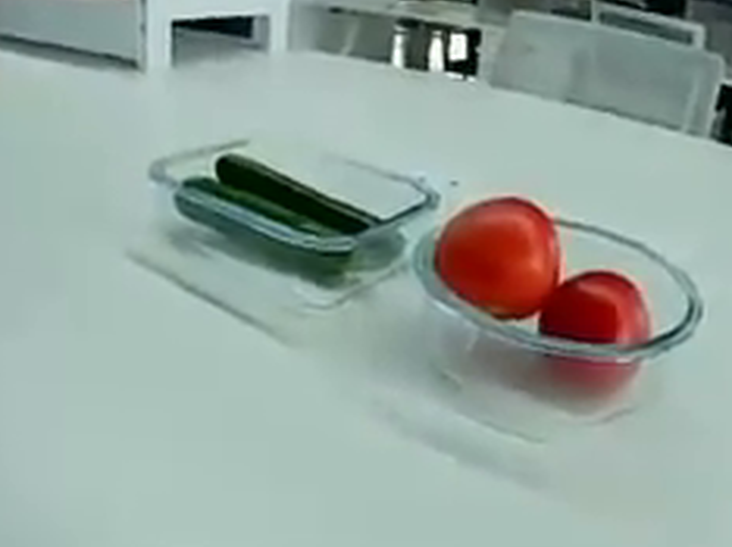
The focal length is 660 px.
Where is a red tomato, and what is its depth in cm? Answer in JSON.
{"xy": [498, 248], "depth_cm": 34.9}
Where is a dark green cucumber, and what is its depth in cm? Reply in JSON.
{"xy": [242, 176], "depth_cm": 51.9}
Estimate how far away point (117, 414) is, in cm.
30.8
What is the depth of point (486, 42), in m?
2.549
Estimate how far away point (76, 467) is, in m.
0.267
